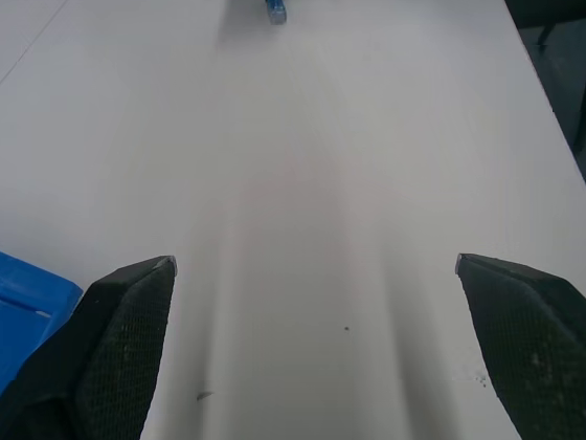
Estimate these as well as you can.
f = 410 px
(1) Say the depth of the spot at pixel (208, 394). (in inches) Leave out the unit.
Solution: 6.2
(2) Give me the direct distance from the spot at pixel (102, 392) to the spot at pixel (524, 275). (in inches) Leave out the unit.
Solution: 3.0
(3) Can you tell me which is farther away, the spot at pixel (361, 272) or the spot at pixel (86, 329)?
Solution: spot at pixel (361, 272)
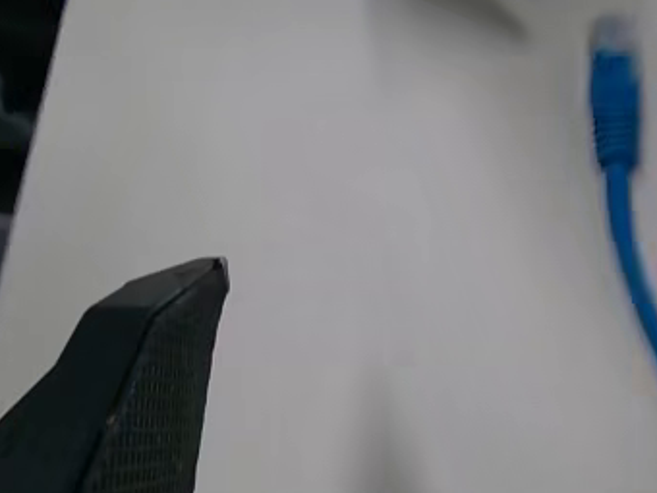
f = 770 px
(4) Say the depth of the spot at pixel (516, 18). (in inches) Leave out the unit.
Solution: 8.2
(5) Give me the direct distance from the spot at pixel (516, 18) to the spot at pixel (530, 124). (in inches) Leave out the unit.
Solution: 1.4
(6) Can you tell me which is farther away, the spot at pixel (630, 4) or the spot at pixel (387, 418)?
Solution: spot at pixel (630, 4)
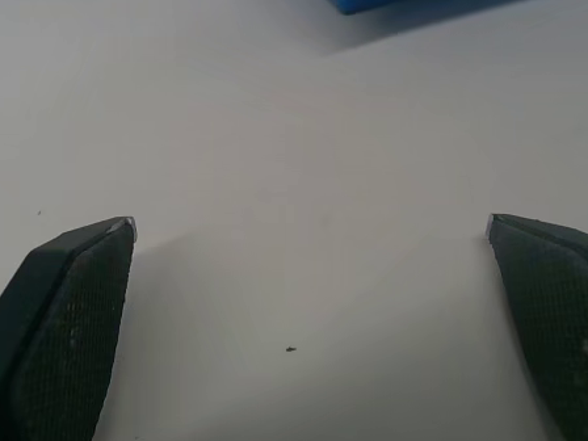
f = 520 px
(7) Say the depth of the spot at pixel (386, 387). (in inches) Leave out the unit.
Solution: 3.7
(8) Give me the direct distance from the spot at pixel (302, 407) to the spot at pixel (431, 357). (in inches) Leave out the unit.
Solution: 1.0
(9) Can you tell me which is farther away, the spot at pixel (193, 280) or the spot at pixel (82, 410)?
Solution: spot at pixel (193, 280)
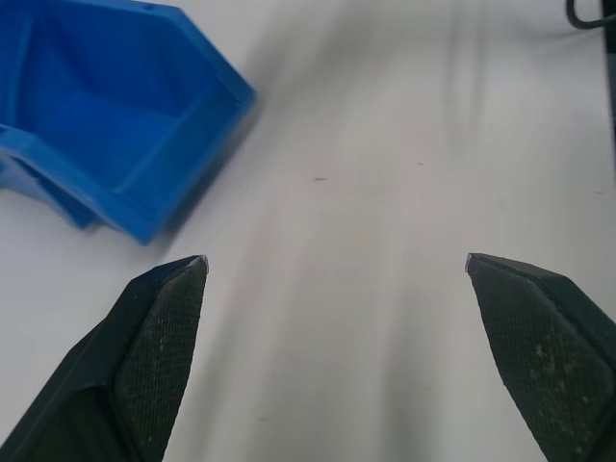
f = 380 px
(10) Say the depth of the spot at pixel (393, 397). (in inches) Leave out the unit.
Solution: 6.2
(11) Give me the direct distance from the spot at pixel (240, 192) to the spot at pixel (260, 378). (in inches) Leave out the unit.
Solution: 4.3
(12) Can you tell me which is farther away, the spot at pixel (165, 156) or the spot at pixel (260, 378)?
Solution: spot at pixel (165, 156)
